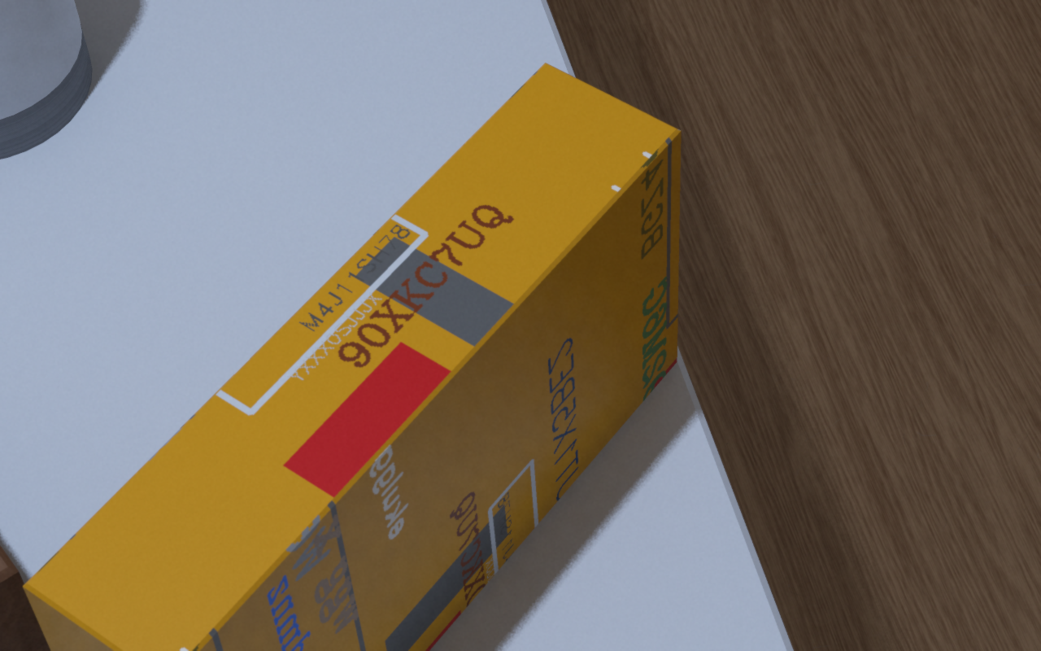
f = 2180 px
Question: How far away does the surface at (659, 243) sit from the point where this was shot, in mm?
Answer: 508

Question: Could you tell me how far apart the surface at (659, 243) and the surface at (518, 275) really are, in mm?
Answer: 57

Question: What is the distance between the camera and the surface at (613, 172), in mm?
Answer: 479

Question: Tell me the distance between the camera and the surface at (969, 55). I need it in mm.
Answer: 1633

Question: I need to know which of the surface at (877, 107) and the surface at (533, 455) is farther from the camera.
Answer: surface at (877, 107)

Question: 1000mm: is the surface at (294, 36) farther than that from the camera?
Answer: No

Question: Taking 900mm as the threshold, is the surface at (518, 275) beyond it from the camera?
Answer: No

